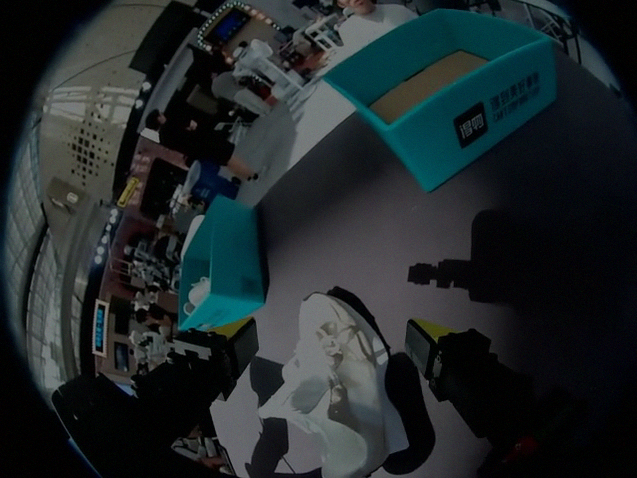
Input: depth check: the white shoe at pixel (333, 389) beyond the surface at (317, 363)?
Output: no
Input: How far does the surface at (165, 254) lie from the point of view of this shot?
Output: 2883 millimetres from the camera.
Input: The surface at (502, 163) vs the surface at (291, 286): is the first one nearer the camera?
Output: yes
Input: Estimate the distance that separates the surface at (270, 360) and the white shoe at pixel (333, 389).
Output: 279 millimetres or so.
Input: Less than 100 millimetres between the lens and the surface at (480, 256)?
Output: no
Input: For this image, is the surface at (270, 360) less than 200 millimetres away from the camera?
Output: no
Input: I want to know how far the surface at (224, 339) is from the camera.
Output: The camera is 76 millimetres from the surface at (224, 339).
